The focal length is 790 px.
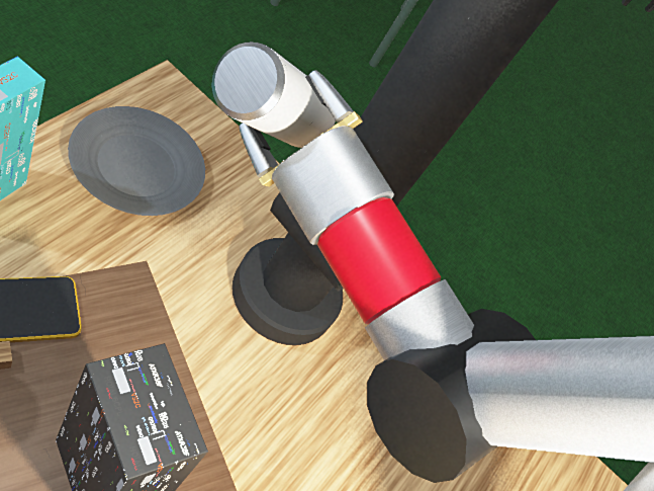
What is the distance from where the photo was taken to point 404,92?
630mm

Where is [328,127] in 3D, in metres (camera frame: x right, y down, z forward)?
(0.001, -0.095, 0.629)

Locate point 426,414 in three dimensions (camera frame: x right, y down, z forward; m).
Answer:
(0.063, 0.108, 0.504)

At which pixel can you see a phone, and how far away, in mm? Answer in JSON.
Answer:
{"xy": [0, 311], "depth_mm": 774}

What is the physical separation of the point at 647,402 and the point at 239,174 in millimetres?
694

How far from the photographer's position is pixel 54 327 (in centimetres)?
78.8

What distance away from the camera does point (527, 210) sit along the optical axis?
250.6cm

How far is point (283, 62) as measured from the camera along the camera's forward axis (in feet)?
1.731

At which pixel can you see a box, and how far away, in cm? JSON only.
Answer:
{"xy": [129, 428], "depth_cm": 59.5}

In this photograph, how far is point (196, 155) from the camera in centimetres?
98.2

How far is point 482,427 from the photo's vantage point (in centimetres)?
49.2

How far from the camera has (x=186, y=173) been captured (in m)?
0.966

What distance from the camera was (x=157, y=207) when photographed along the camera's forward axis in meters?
0.917
